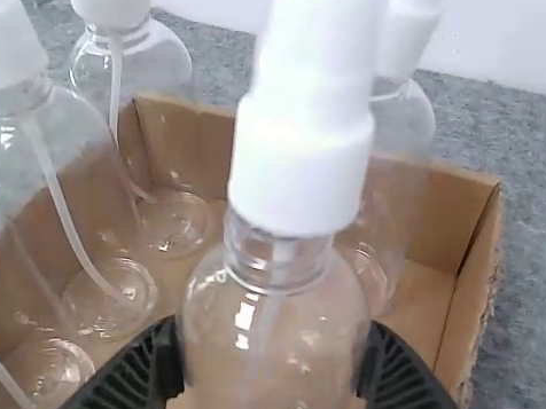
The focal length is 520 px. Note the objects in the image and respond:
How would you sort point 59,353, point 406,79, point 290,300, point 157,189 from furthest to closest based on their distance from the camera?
point 157,189 > point 59,353 > point 406,79 > point 290,300

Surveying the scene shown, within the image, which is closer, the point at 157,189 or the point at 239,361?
the point at 239,361

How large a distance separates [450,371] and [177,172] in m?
0.154

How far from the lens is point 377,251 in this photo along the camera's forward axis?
23.6 centimetres

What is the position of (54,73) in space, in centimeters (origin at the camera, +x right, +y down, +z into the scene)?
(-14.6, -8.7, 35.1)

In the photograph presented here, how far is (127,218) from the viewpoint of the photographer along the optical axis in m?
0.243

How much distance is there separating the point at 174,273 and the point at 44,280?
0.054m

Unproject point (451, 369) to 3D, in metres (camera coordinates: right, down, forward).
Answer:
(0.057, 0.052, 0.162)

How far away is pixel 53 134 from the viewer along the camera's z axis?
15.5cm

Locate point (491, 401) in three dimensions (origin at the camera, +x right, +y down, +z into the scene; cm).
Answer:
(8.2, 7.4, 19.1)

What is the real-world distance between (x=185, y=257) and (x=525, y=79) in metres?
0.240

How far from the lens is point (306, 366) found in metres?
0.104

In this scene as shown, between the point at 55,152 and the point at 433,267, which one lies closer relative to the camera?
the point at 55,152

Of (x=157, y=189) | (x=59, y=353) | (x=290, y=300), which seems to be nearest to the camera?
(x=290, y=300)

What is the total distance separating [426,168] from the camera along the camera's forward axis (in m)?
0.198

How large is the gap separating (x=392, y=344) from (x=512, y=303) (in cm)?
13.1

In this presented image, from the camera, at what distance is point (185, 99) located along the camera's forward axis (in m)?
0.224

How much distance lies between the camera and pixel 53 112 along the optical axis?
0.496 feet

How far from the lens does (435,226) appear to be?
0.218m

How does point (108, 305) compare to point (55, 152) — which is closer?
point (55, 152)

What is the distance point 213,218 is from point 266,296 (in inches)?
6.28

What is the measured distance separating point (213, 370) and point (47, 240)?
13.0 cm

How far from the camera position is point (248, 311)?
0.099 meters
